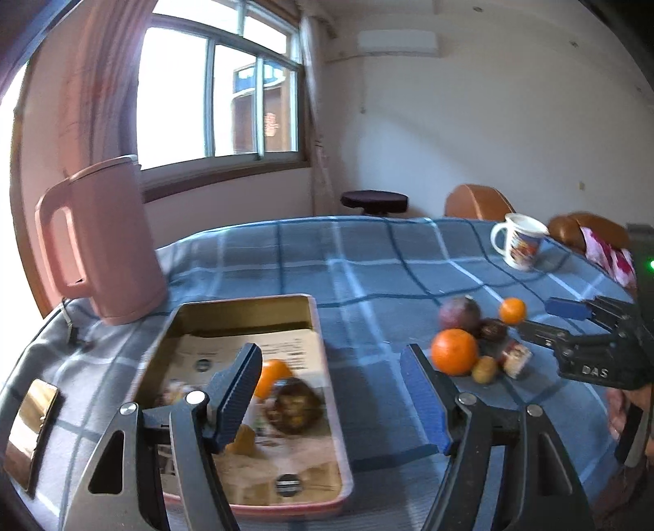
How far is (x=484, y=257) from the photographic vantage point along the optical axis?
45.8cm

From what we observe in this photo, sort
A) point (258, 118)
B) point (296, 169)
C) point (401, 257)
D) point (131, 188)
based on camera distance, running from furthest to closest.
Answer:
point (296, 169) > point (258, 118) > point (401, 257) > point (131, 188)

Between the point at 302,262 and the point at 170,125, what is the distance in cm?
124.0

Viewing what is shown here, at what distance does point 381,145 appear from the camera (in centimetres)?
227.8

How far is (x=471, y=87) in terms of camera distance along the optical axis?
1.601m

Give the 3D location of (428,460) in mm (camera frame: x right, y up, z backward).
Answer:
(71, -127, -134)

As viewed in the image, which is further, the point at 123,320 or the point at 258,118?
the point at 258,118

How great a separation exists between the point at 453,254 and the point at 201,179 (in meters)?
1.280

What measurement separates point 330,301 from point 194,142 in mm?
1405

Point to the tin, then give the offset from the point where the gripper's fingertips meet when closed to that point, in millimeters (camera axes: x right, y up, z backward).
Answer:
(327, 392), offset (-1, -37, -21)

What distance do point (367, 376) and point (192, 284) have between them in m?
0.301

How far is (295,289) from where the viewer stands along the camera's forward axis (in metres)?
0.356

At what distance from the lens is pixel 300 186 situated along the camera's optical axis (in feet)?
7.330

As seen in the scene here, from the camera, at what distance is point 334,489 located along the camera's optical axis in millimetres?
121

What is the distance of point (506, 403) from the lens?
16.6cm

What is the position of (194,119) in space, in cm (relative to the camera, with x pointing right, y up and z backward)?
(-77.8, 93.7, -107.5)

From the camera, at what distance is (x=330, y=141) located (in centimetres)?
242.9

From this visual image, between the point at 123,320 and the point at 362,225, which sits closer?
the point at 123,320
